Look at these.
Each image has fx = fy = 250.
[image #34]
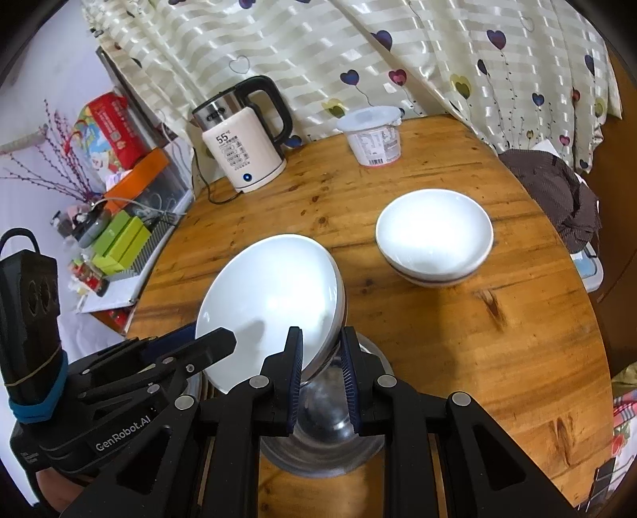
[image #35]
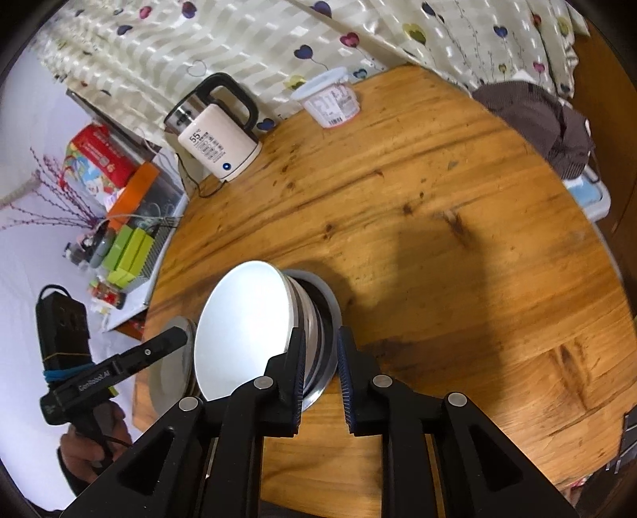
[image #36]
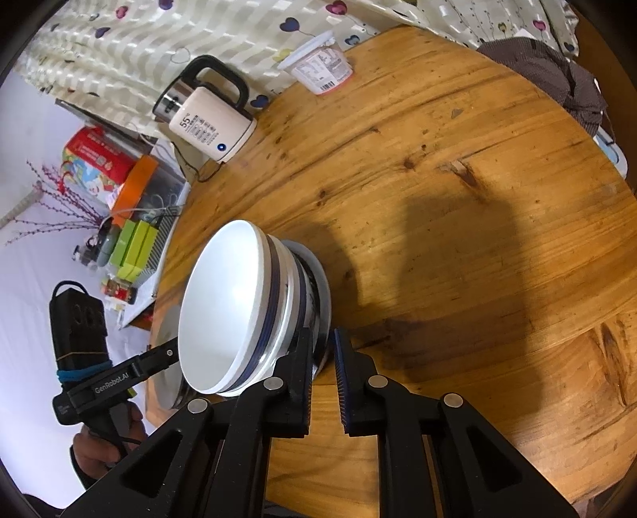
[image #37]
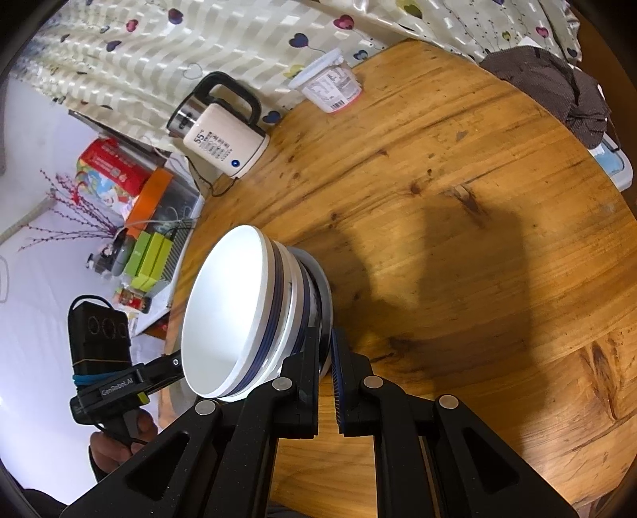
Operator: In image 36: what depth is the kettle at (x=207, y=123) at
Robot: 42.3 cm
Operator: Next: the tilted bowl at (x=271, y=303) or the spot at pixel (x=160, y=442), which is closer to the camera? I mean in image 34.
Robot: the spot at pixel (x=160, y=442)
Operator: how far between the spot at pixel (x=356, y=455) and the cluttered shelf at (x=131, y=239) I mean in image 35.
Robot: 79.2 cm
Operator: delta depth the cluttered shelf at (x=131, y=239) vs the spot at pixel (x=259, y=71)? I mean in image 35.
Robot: 12.2 cm
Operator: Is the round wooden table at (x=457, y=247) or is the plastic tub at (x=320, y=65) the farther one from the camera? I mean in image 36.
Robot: the plastic tub
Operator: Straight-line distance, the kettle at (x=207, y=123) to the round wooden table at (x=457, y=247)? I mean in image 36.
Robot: 53.2 cm
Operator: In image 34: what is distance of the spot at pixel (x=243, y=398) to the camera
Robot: 6.9 cm
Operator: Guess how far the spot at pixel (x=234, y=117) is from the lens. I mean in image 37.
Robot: 46.2 cm
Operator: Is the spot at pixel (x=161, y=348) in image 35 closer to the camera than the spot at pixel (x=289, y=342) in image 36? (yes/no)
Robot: no
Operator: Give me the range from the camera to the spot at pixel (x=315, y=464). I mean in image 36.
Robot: 13.6 cm
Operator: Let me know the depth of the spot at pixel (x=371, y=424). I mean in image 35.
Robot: 6.3 cm
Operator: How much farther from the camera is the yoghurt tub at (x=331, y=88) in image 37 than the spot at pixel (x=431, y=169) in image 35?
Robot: 8.6 cm
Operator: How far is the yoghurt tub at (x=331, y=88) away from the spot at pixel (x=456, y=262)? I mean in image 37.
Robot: 34.3 cm
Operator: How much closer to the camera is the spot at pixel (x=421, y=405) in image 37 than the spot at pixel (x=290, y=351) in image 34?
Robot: 3.1 cm
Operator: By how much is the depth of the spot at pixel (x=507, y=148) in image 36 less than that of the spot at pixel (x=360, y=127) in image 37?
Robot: 16.7 cm
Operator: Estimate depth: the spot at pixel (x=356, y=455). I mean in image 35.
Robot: 14.4 cm
